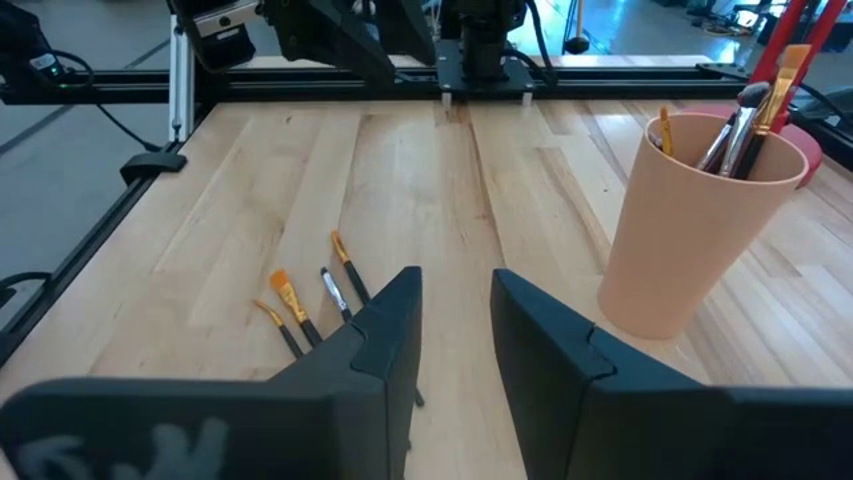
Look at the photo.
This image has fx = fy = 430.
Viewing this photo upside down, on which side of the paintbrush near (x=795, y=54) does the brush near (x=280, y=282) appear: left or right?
right

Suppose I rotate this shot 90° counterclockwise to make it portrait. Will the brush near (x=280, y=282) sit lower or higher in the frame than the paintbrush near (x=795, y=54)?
lower

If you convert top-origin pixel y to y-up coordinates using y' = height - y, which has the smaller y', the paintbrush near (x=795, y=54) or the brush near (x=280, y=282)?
the brush

